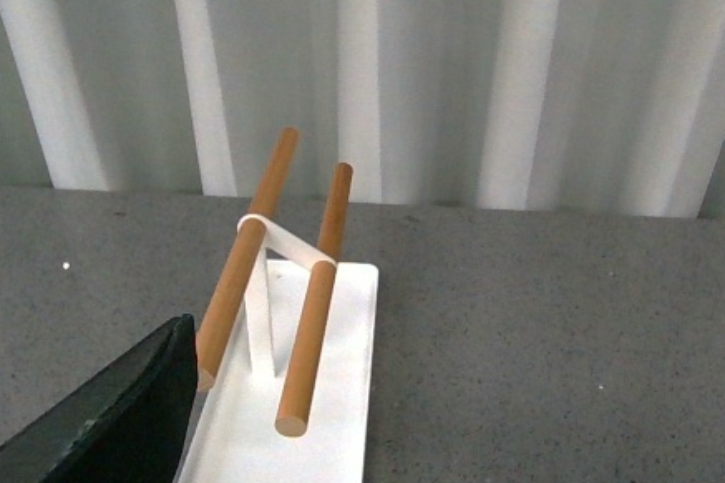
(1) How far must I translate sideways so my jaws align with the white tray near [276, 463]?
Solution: Left: 3.4 in
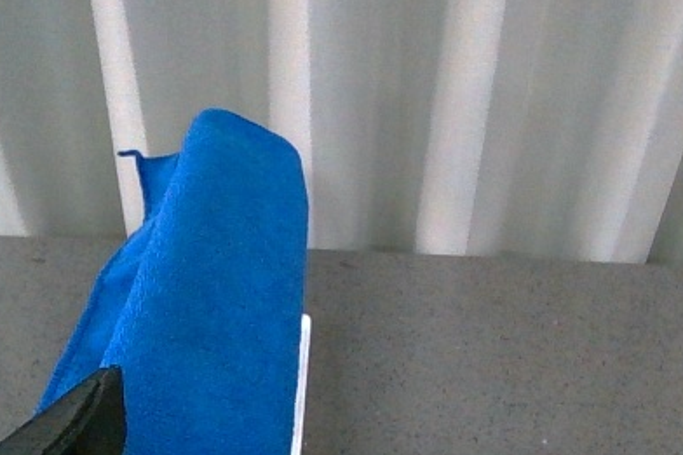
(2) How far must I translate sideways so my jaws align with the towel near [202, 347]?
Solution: Left: 2.7 in
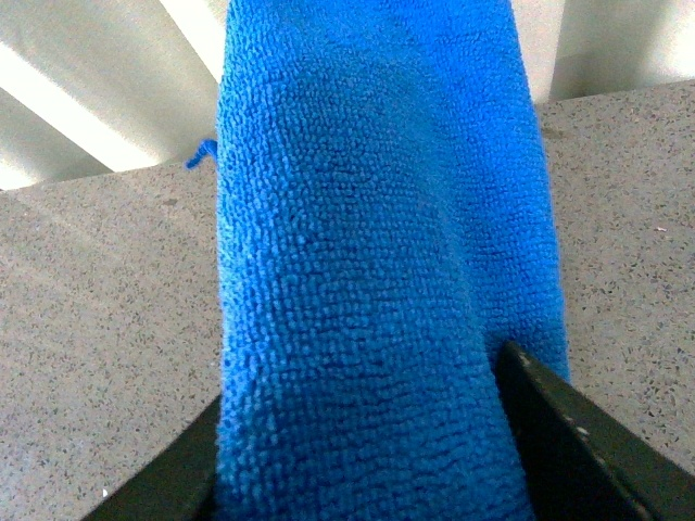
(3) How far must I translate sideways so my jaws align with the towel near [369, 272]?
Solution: Left: 0.2 in
